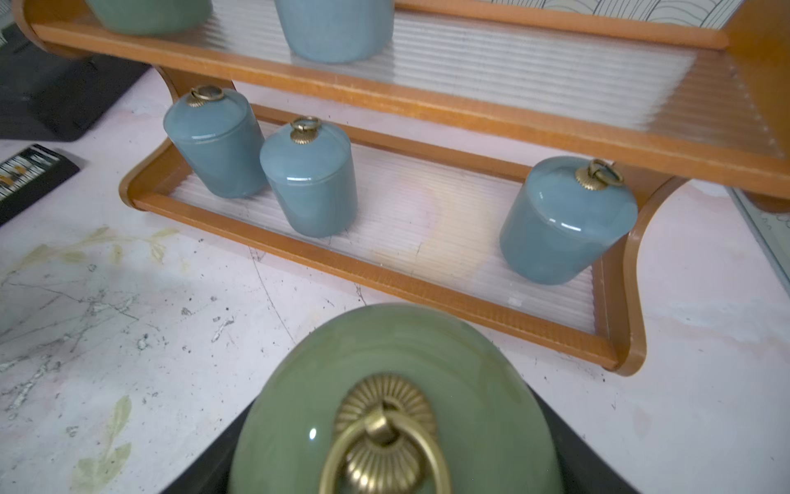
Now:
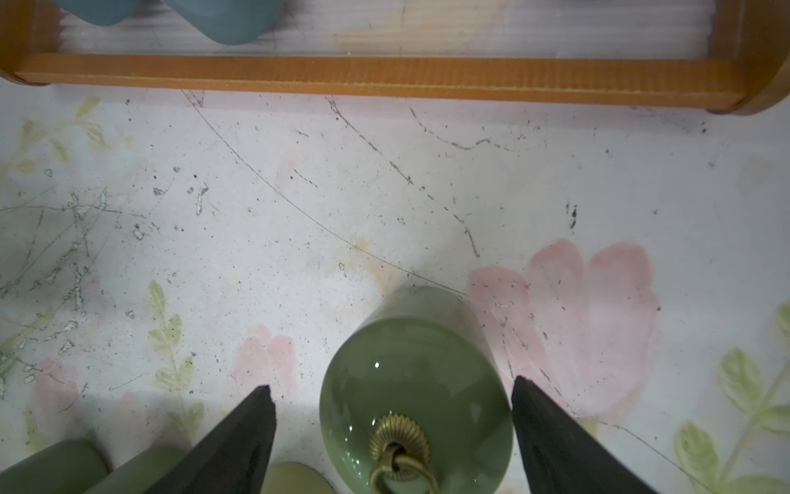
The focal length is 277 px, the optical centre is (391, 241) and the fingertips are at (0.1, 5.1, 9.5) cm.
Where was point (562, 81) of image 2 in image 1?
[513, 323]
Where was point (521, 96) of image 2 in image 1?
[488, 324]
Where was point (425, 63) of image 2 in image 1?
[429, 286]
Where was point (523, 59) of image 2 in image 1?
[489, 302]
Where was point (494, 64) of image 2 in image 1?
[472, 300]
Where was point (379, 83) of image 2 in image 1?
[399, 289]
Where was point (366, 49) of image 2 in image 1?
[391, 264]
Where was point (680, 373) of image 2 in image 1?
out of view
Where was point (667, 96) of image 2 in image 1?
[575, 350]
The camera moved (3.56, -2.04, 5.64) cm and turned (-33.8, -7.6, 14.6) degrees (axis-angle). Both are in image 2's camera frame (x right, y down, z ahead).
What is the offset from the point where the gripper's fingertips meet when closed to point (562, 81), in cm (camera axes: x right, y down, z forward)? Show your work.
Match in image 1: (513, 323)
Lens distortion: small, but non-square pixels can throw off triangulation
Depth by eye ≈ 13.9 cm
Right of the camera ≈ 8.6 cm
Down from the camera ≈ -7.5 cm
Offset = (right, down, depth) - fingertips = (8.6, -7.5, 13.9) - (0.1, 5.1, 9.5) = (8.5, -12.6, 4.4) cm
Between the fingers? no
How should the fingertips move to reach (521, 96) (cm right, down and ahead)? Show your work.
Match in image 1: (488, 324)
Lens distortion: small, but non-square pixels can throw off triangulation
Depth by eye ≈ 14.7 cm
Right of the camera ≈ 7.0 cm
Down from the camera ≈ -7.2 cm
Offset = (right, down, depth) - fingertips = (7.0, -7.2, 14.7) - (0.1, 5.1, 9.5) = (6.9, -12.3, 5.2) cm
Between the fingers? no
